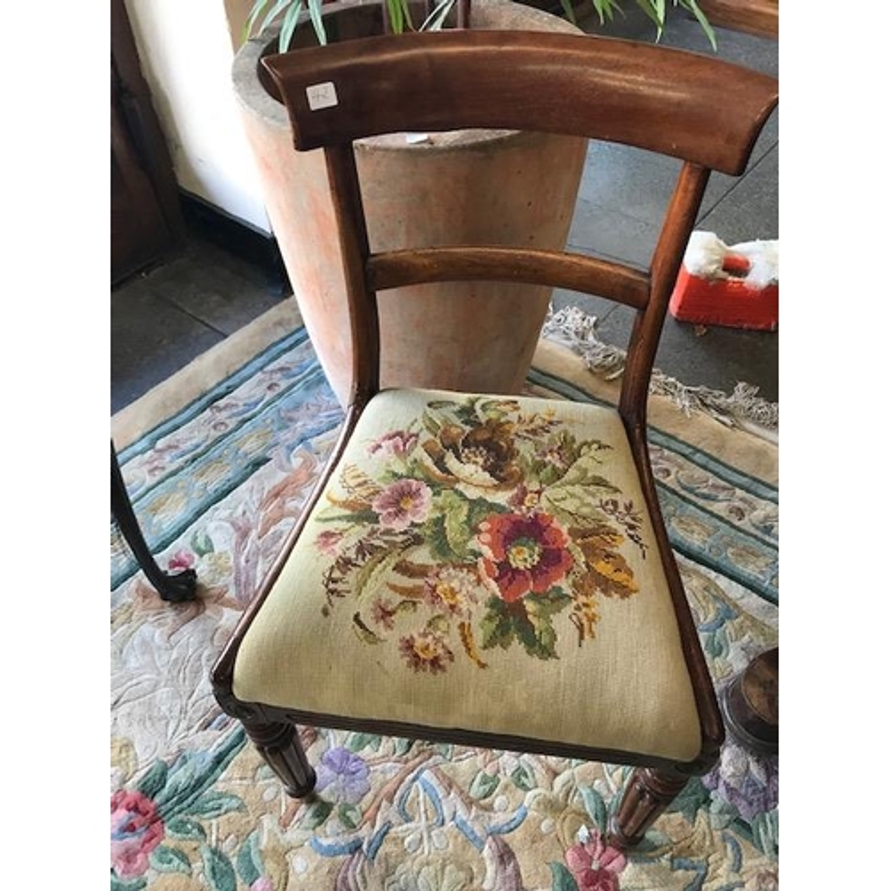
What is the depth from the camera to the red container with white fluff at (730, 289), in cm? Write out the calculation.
Opposite edges: (672, 294), (778, 294)
True span across the view ≈ 20.8 cm
Apparent span = 778 − 672 = 106 px
Focal length ≈ 820 px
Distance from the camera = focal length × true span / apparent span = 820 × 20.8 / 106 = 160.9 cm
